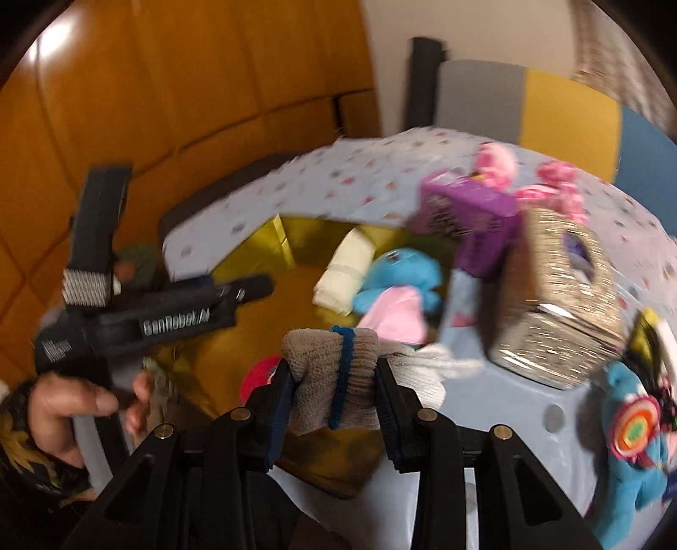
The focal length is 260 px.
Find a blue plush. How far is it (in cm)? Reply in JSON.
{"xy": [400, 266], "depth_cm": 24.1}
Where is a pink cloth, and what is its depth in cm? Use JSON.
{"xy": [396, 314], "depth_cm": 23.6}
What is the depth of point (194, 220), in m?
0.580
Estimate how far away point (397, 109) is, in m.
1.172
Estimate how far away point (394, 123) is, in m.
1.257
